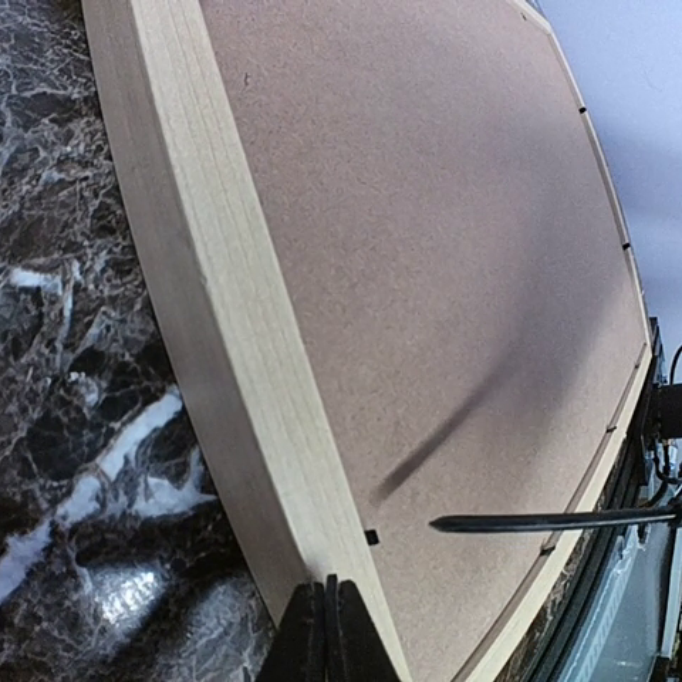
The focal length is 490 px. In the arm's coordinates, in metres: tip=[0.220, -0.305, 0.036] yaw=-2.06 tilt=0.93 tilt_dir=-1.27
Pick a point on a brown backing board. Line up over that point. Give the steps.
Brown backing board: at (442, 223)
Going straight down, the gripper lands at: (266, 580)
Error right in the image ~ 0.067 m
Error up in the image ~ 0.107 m
Image right, in the arm's axes = (cos(yaw), sin(yaw)) = (cos(-2.06), sin(-2.06)) = (-0.470, -0.883)
Image up, in the arm's axes = (-sin(yaw), cos(yaw)) = (0.883, -0.470)
Move = error right * image right + error up * image up = 0.067 * (-0.470, -0.883) + 0.107 * (0.883, -0.470) = (0.063, -0.109) m
New position = tip + move = (0.220, -0.305) + (0.063, -0.109) = (0.283, -0.414) m
Length of the move = sqrt(0.063**2 + (-0.109)**2) = 0.126 m
Already lined up (within 0.02 m)? 0.126 >= 0.02, so no
